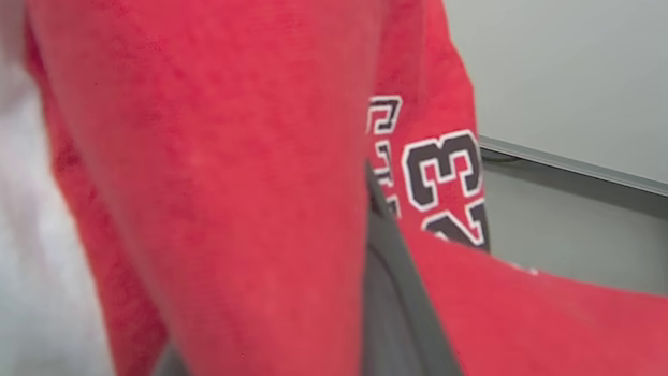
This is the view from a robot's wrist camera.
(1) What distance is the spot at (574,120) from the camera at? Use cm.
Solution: 63.1 cm
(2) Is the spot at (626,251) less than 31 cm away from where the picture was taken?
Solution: no
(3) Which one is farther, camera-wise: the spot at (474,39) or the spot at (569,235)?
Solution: the spot at (569,235)
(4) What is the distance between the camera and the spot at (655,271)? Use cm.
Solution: 67.4 cm
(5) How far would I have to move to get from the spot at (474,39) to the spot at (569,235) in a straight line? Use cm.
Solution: 29.2 cm
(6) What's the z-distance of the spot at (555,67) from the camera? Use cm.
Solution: 58.6 cm
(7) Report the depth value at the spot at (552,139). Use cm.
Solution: 66.4 cm
